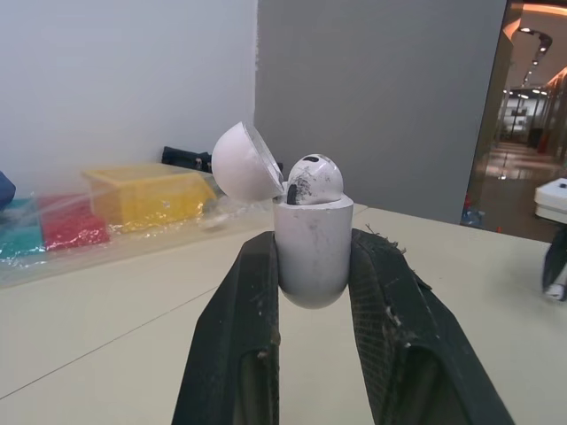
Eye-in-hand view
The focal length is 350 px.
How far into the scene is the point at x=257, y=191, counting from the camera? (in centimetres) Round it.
9 cm
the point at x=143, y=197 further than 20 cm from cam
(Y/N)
Y
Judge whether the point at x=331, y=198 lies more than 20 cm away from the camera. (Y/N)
N
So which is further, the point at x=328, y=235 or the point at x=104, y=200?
the point at x=104, y=200
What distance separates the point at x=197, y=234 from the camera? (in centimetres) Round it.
51 cm
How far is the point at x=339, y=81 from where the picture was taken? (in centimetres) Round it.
84 cm
